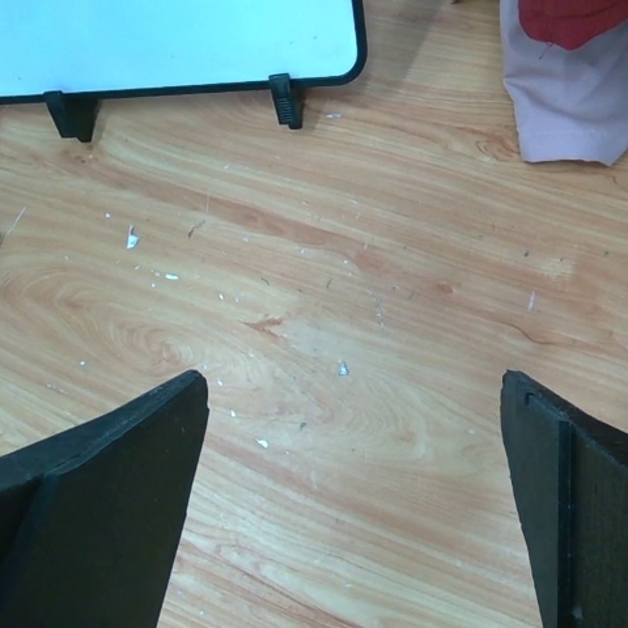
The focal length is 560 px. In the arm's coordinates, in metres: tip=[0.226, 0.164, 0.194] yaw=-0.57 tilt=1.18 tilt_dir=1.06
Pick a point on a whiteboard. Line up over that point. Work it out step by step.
Whiteboard: at (28, 49)
Going straight down, the gripper lands at: (411, 440)
Gap right in the picture ≈ -0.245 m
Gap up in the picture ≈ 0.248 m
Picture right, in the arm's axes = (cos(yaw), sin(yaw)) = (cos(-0.57), sin(-0.57)) = (0.842, -0.540)
Picture up, in the arm's axes = (-sin(yaw), cos(yaw)) = (0.540, 0.842)
Move = gap right × picture right + gap up × picture up = -0.245 × (0.842, -0.540) + 0.248 × (0.540, 0.842) = (-0.072, 0.341) m
Goal = tip + move = (0.226, 0.164) + (-0.072, 0.341) = (0.154, 0.505) m
Distance to move = √((-0.072)² + 0.341²) = 0.349 m
Lined up to begin with (within 0.02 m)? 0.349 ≥ 0.02, so no
